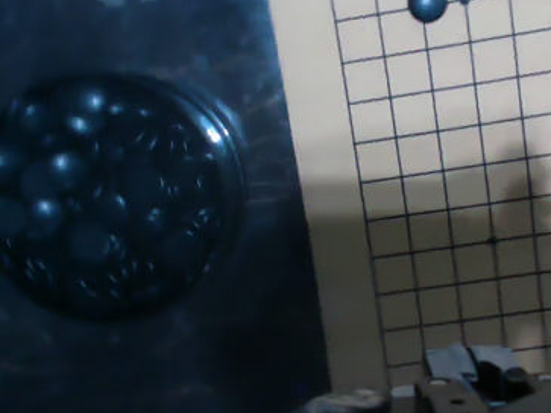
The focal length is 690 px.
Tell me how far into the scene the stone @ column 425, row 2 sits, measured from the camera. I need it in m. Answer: 0.365 m
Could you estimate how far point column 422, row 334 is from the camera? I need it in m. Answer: 0.399 m
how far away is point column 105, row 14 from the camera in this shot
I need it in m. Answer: 0.390 m
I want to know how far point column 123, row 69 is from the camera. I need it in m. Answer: 0.394 m
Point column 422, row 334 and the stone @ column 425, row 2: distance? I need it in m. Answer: 0.189 m
